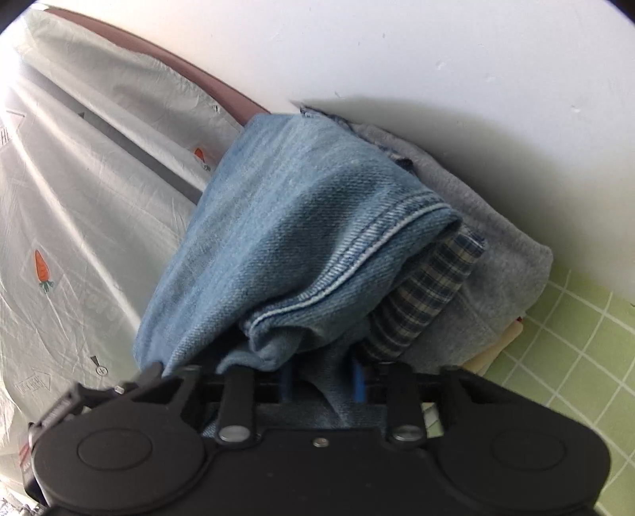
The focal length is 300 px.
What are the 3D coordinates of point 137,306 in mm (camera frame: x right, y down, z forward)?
(-344, 54, 464)

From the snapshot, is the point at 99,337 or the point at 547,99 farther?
the point at 99,337

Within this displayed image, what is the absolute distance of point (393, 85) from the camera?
0.144 m

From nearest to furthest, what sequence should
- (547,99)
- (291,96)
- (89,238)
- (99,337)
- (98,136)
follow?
(547,99) < (291,96) < (98,136) < (89,238) < (99,337)

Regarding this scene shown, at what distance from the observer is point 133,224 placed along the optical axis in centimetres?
40.9

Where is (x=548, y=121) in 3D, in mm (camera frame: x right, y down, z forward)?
(97, -67, 87)

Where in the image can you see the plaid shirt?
(429, 294)

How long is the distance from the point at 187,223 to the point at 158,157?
0.120 meters

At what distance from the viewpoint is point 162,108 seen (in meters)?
0.359

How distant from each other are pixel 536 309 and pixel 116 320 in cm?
62.7

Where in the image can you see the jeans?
[294,222]

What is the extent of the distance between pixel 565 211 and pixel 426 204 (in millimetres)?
134

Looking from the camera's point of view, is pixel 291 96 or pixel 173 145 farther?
pixel 173 145

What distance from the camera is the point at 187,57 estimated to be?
295mm

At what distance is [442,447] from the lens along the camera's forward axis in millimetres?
49

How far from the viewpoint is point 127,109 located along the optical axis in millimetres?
333

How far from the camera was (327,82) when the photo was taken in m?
0.187

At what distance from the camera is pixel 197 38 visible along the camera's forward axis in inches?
8.33

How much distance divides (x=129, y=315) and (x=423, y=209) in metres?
0.562
